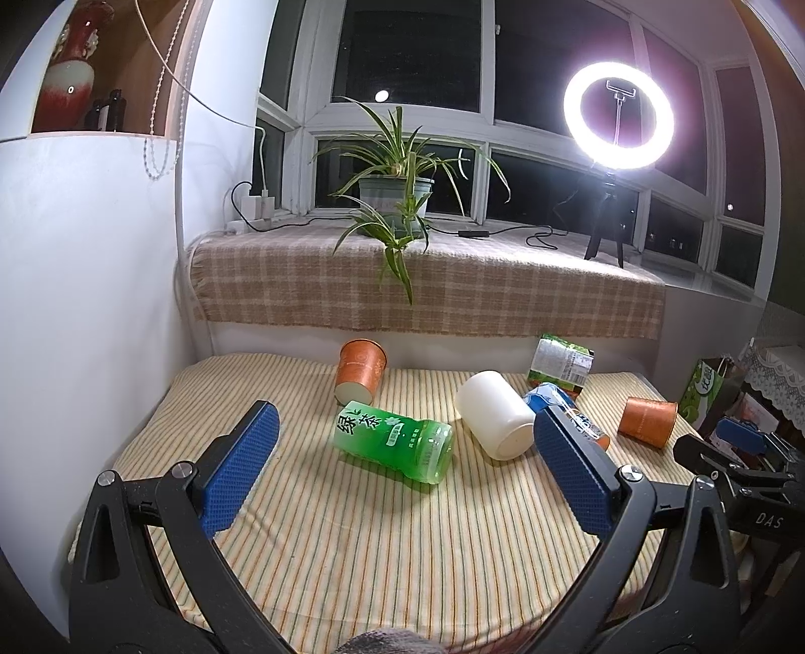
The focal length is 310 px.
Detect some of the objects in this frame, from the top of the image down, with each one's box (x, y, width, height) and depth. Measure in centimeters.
- ring light: [564, 62, 110, 108]; 47.7 cm
- potted spider plant: [315, 98, 196, 140]; 51.5 cm
- potted spider plant: [333, 152, 98, 153]; 42.4 cm
- orange paper cup: [335, 339, 52, 66]; 41.8 cm
- white plastic container: [455, 371, 80, 89]; 31.3 cm
- blue can: [524, 382, 87, 68]; 35.5 cm
- orange paper cup: [618, 397, 59, 51]; 31.0 cm
- green tea bottle: [333, 401, 120, 83]; 27.2 cm

